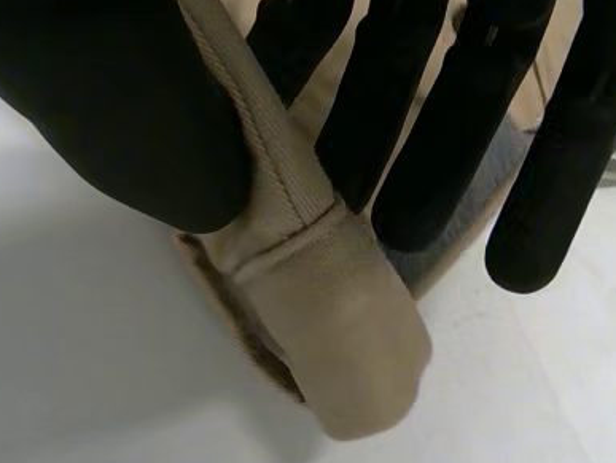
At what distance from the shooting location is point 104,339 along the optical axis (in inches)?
5.53

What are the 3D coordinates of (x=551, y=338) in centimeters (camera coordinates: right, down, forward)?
(8.9, 3.9, 22.5)

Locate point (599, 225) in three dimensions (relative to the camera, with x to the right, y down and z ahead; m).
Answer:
(0.130, -0.003, 0.275)

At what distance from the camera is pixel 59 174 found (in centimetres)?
15.5

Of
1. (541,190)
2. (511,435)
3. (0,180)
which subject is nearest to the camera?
(541,190)

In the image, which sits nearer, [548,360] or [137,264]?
[137,264]

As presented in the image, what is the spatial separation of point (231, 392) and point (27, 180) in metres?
0.069

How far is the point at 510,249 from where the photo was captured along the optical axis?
12.0 cm

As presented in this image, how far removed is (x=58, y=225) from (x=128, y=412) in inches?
1.84

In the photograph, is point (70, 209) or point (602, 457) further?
point (602, 457)

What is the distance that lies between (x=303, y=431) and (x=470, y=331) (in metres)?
0.075

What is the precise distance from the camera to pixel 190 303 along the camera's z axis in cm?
15.5

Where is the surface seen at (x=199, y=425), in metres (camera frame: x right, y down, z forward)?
(-0.025, 0.045, 0.143)

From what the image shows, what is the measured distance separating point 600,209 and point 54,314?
0.238 meters

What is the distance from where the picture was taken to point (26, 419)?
0.126 meters

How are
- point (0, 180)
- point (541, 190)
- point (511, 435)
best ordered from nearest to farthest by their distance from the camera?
point (541, 190)
point (0, 180)
point (511, 435)

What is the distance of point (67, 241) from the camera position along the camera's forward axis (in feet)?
0.483

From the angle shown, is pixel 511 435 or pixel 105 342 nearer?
pixel 105 342

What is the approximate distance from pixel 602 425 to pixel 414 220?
0.458ft

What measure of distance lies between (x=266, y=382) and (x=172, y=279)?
1.36 inches

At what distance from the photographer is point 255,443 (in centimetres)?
14.8

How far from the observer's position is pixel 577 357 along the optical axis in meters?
0.227

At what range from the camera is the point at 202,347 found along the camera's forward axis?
151 mm
